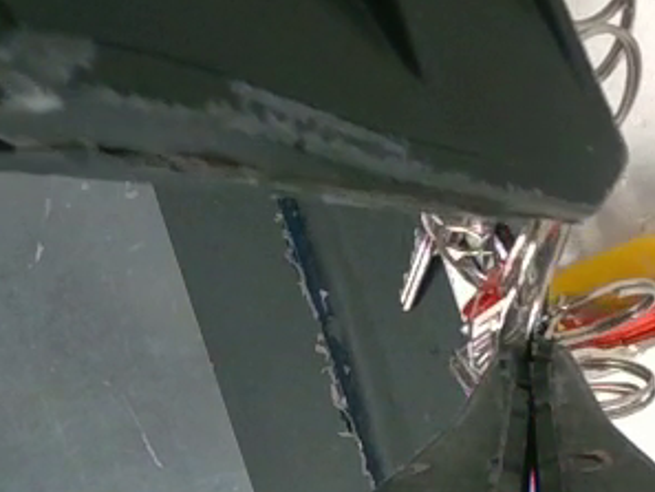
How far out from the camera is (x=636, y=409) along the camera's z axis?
0.826 ft

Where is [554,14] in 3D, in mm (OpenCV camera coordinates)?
(26, -27, 109)

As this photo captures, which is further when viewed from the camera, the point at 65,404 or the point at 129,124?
the point at 65,404

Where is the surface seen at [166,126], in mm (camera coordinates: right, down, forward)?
(-12, -9, 77)

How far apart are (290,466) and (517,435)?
27.4 centimetres

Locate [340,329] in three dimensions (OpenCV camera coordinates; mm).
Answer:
(6, 29, 335)

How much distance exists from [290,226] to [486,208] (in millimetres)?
232

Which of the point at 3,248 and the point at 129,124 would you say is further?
the point at 3,248

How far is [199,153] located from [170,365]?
33.1cm

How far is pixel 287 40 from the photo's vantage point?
84 millimetres

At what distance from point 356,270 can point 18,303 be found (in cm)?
22.0

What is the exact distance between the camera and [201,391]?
15.64 inches

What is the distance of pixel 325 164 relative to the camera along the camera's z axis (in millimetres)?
90

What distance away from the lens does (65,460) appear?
48.6 centimetres

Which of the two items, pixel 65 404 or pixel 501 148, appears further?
pixel 65 404

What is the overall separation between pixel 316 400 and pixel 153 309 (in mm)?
92

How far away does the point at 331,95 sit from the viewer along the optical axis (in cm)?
8.7

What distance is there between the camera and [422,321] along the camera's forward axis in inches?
12.05

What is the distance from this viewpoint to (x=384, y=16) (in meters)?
0.09

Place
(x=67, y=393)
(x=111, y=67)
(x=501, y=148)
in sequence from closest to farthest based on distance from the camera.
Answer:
(x=111, y=67), (x=501, y=148), (x=67, y=393)

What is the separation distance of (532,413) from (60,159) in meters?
0.06

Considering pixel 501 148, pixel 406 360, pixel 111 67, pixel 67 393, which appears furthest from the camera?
pixel 67 393

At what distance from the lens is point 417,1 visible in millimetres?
96
